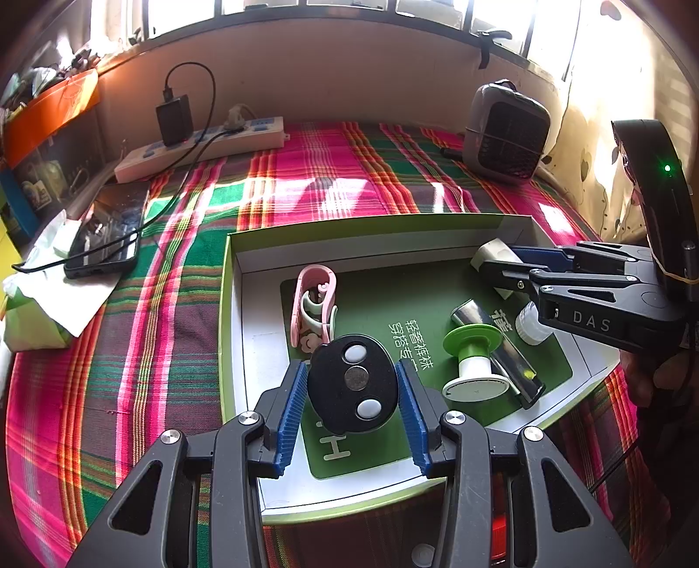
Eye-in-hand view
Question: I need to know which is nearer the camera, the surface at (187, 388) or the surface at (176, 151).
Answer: the surface at (187, 388)

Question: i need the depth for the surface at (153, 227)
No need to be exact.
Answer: 20 centimeters

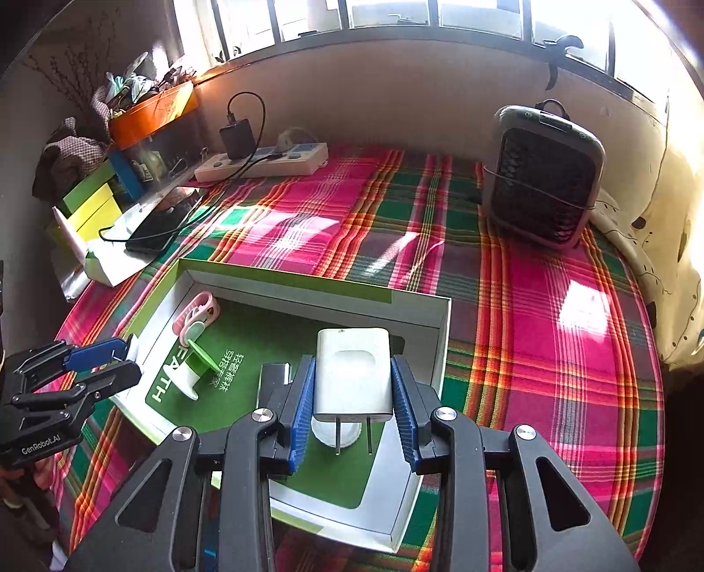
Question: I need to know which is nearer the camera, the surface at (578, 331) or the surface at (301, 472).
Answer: the surface at (301, 472)

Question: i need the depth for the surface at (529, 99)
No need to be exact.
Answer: 25 centimeters

